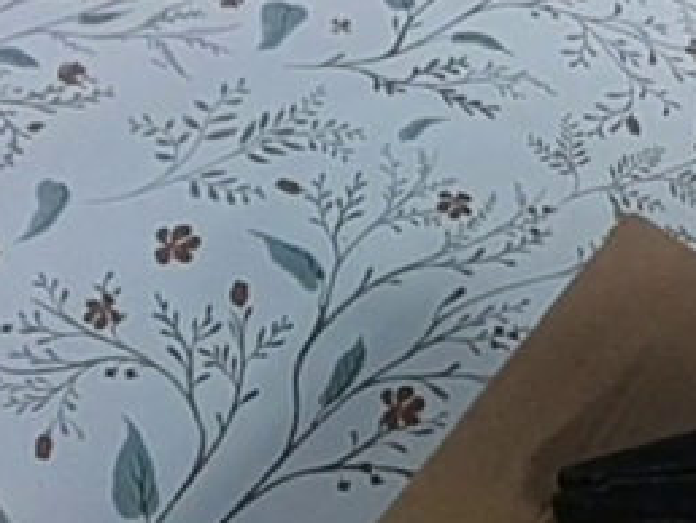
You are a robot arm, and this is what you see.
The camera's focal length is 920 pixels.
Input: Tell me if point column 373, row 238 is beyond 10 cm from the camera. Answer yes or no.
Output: yes
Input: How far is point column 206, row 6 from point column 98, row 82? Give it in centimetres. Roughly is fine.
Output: 6 cm
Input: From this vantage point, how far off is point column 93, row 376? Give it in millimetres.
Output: 285 mm
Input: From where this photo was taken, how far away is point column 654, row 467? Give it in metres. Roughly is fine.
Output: 0.16 m
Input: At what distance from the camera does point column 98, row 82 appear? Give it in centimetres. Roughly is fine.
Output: 35 cm
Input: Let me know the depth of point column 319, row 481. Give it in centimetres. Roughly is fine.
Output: 28 cm
